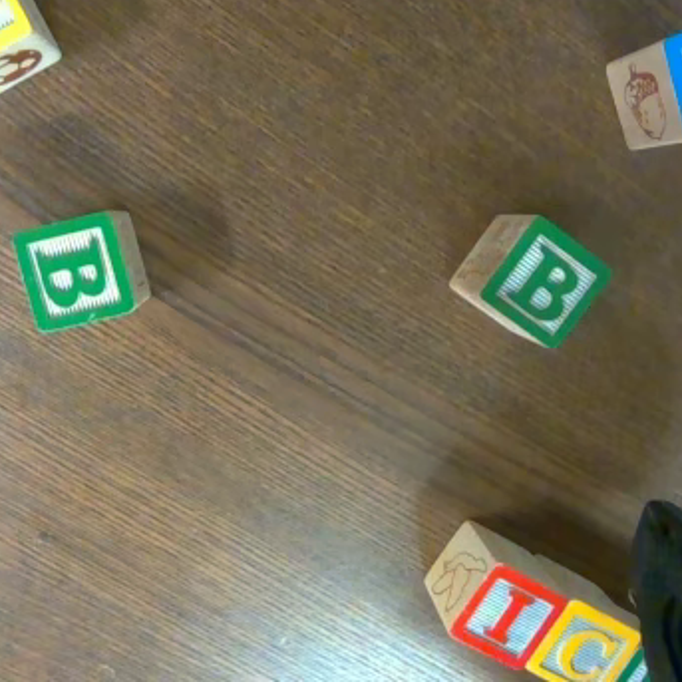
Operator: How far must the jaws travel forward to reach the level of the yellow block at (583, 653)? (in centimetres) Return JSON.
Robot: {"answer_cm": 7.3}
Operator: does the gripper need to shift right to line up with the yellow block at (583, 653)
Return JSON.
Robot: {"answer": true}
